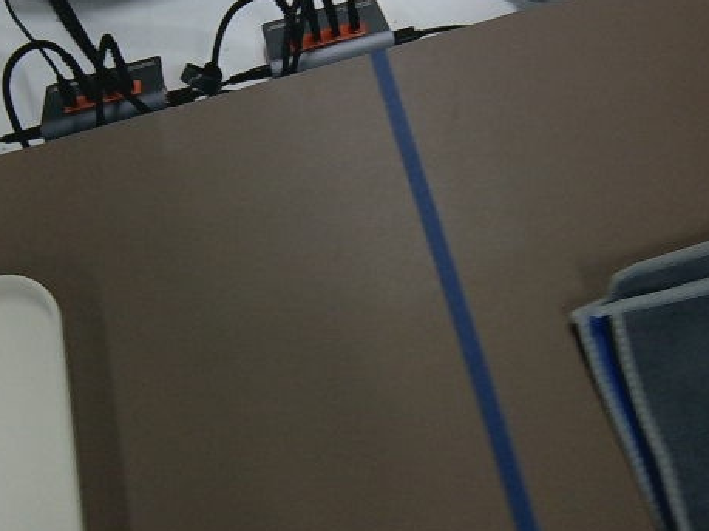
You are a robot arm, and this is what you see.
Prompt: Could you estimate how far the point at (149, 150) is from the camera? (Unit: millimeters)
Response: 416 millimeters

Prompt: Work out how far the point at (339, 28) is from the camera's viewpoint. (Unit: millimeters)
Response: 516 millimeters

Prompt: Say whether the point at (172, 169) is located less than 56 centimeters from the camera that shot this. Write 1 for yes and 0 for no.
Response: 1

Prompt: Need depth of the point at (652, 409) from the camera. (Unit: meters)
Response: 0.347 meters

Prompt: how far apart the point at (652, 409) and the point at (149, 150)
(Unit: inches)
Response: 12.0 inches

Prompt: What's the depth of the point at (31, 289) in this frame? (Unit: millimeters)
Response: 380 millimeters

